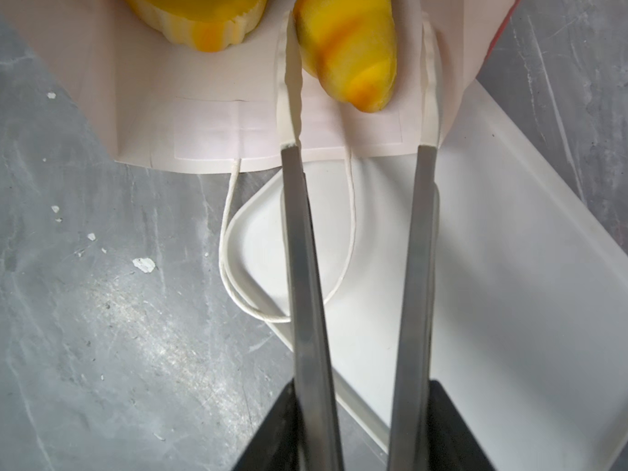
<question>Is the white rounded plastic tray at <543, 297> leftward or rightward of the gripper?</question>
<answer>Right, as far as I can tell.</answer>
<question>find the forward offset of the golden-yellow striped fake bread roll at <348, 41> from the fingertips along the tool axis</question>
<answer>13.0 cm ahead.</answer>
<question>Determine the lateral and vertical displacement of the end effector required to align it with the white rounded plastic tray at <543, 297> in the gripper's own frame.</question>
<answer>The alignment correction needed for the white rounded plastic tray at <543, 297> in the end effector's frame is 14.2 cm to the right and 6.9 cm down.</answer>
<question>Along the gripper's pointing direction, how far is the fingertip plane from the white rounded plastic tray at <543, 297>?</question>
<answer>Still 12.4 cm.</answer>
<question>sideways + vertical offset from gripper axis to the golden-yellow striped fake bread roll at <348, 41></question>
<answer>You'd move 0.5 cm to the left and 9.4 cm up.</answer>
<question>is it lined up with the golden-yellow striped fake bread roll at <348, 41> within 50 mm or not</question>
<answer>No</answer>
